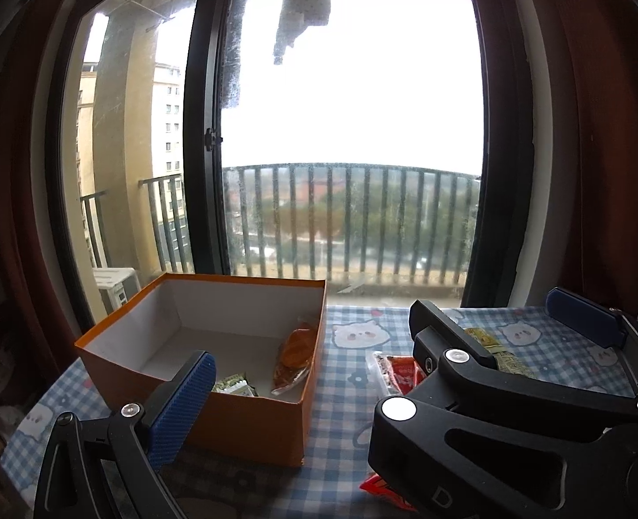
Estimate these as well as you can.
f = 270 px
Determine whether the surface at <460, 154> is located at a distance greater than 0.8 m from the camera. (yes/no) No.
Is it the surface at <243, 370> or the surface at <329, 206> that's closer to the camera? The surface at <243, 370>.
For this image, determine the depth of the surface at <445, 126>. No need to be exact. Approx. 0.59 m.
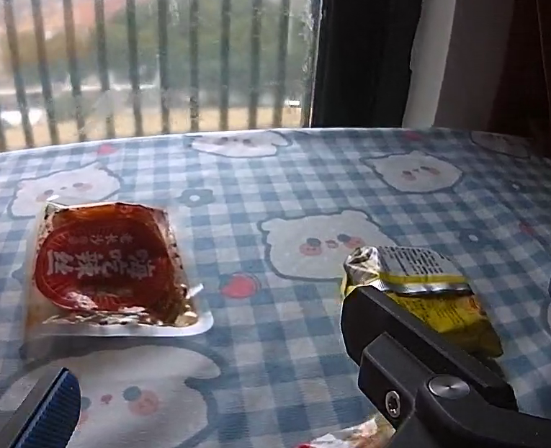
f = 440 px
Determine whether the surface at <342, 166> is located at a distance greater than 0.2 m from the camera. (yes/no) Yes.
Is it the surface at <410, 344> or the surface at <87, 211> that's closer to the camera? The surface at <410, 344>.
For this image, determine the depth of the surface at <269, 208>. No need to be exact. Approx. 0.35 m.
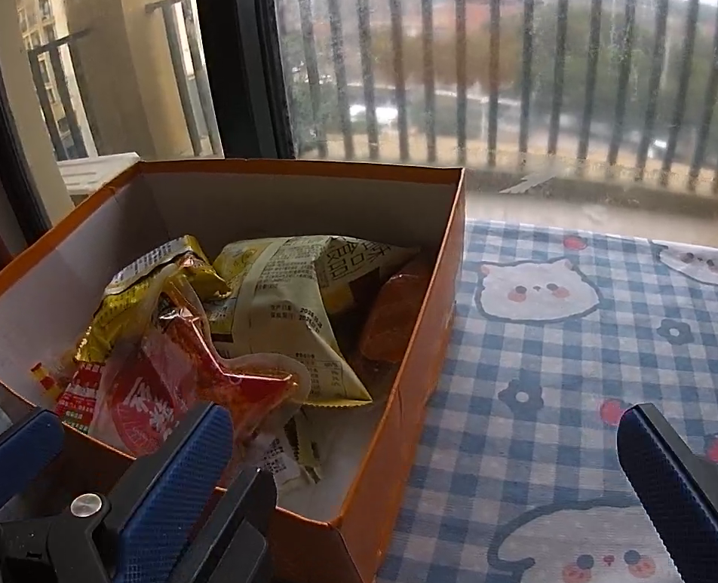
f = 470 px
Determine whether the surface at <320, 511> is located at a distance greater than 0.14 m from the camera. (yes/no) Yes.
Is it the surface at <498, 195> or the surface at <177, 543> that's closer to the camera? The surface at <177, 543>.
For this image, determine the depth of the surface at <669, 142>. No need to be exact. Approx. 0.49 m.
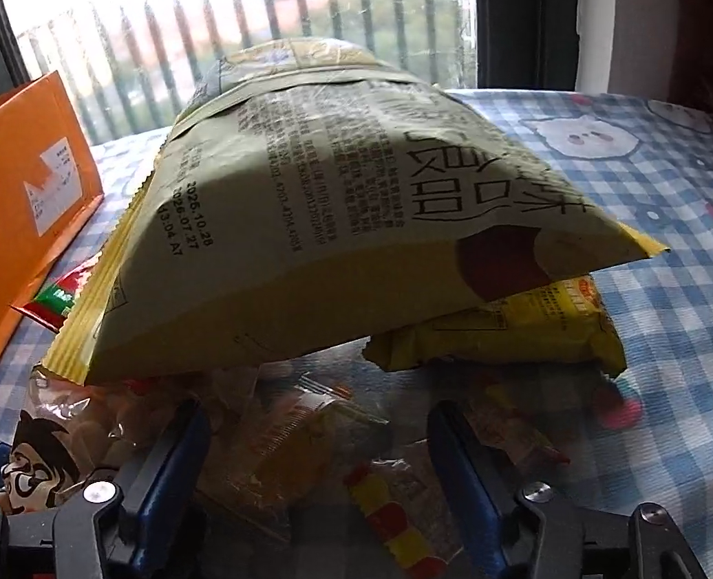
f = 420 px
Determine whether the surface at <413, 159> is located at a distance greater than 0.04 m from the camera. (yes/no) Yes.
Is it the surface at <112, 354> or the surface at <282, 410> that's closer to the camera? The surface at <112, 354>.
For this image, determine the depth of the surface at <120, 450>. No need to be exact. Approx. 0.10 m.
